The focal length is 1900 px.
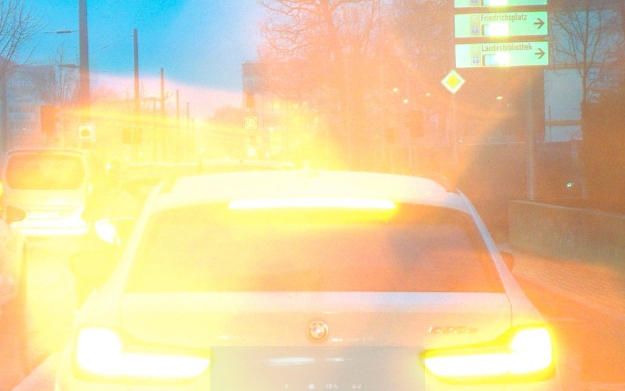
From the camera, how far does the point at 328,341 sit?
241 inches

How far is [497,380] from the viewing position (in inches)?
244

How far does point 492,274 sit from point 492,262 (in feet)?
0.20

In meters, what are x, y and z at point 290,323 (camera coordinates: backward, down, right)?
(-6.11, 0.41, -0.07)

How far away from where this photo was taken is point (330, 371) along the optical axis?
20.2 ft

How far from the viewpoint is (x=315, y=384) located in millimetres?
6147

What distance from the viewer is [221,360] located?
20.1 feet

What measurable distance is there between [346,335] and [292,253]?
0.32 metres

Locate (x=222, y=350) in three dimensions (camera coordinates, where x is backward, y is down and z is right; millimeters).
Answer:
(-6101, 496, -290)

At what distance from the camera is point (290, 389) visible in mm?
6137

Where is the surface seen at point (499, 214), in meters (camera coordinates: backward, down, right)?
(-6.22, 0.06, 0.61)

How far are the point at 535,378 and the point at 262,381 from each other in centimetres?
89

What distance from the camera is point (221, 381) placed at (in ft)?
20.1

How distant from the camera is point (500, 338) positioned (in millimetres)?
6190

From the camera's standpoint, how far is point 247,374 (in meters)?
6.13
